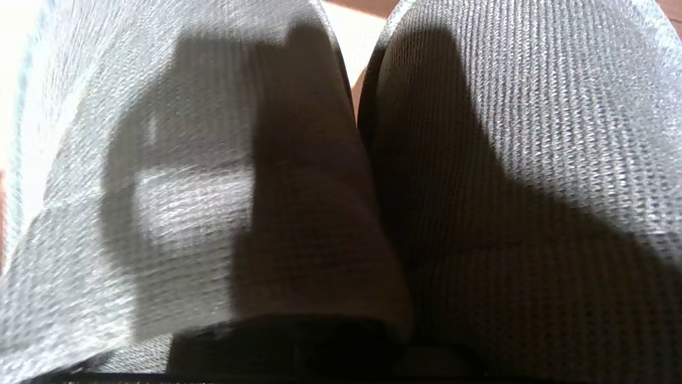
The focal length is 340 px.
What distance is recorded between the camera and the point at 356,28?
33.4 cm

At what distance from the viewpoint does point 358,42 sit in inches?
13.41
